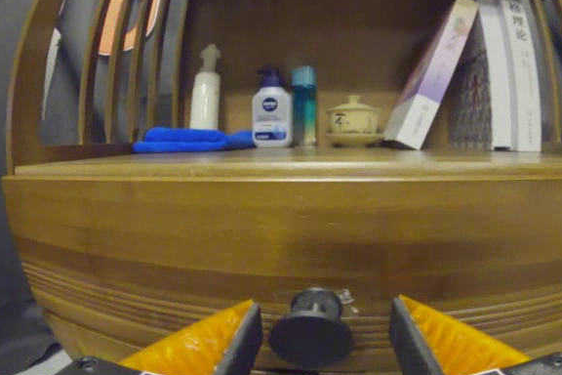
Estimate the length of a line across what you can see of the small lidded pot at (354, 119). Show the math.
Actual size ~ 7.5 cm
Edges: (328, 121), (381, 121)
Size in the image = 381 - 328 = 53 px
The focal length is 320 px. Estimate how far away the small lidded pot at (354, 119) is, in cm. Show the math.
Depth = focal length * actual size / size in the image = 320 * 7.5 / 53 = 45.3 cm
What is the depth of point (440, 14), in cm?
46.4
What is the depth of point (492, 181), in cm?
14.6
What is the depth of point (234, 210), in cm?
15.6
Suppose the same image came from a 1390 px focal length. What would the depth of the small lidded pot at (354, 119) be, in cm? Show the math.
Depth = focal length * actual size / size in the image = 1390 * 7.5 / 53 = 196.7 cm
